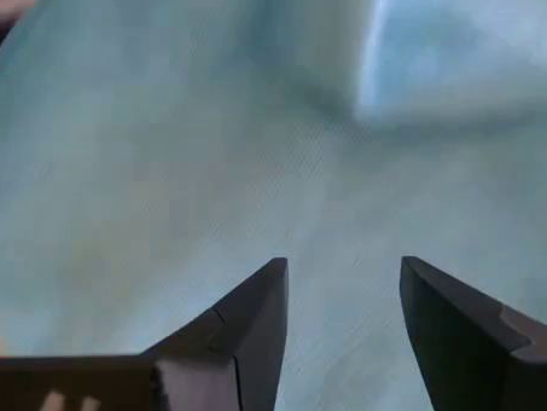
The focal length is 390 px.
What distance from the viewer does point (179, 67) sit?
7.78 inches

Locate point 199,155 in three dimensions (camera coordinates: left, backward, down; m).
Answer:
(0.032, -0.178, -0.022)

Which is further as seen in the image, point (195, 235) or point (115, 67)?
point (115, 67)

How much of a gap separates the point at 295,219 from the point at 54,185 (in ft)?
0.359

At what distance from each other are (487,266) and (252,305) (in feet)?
0.358

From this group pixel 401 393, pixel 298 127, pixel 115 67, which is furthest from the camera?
pixel 115 67

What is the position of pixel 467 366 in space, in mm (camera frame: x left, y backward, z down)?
(-35, -67, 29)

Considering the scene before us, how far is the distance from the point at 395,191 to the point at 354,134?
0.104ft

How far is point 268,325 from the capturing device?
0.077m

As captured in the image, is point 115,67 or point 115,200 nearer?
point 115,200

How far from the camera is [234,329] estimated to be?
66 millimetres

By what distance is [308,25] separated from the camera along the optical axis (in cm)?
19.5

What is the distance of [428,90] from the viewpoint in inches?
6.80

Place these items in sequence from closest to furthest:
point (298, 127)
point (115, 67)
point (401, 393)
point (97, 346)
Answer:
1. point (401, 393)
2. point (97, 346)
3. point (298, 127)
4. point (115, 67)

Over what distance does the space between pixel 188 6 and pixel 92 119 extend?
0.078 m

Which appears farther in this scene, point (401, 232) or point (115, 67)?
point (115, 67)

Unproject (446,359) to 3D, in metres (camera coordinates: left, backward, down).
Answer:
(-0.035, -0.075, 0.031)

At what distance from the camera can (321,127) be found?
0.174m

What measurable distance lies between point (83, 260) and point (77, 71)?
98 mm

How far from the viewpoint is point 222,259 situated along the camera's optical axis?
0.160 m

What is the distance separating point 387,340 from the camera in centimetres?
13.9

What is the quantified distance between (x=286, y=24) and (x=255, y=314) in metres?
0.168

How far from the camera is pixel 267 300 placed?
0.077 metres
